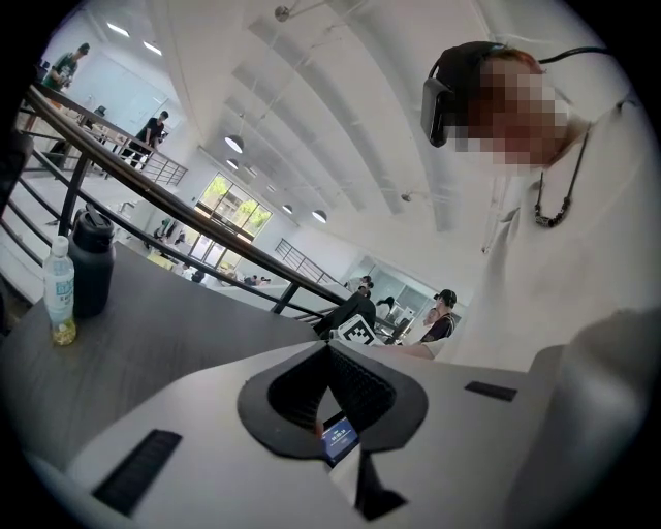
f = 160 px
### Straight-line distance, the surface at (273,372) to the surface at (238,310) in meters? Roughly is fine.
0.71m

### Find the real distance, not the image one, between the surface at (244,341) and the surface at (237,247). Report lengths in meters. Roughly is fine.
0.42m

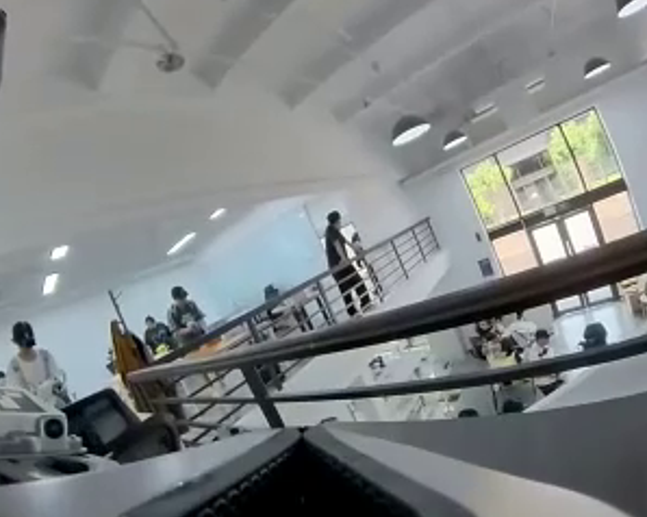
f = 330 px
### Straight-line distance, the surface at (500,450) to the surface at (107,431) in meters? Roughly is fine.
0.84m

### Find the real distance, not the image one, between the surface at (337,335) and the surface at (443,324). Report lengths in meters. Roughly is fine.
0.29m

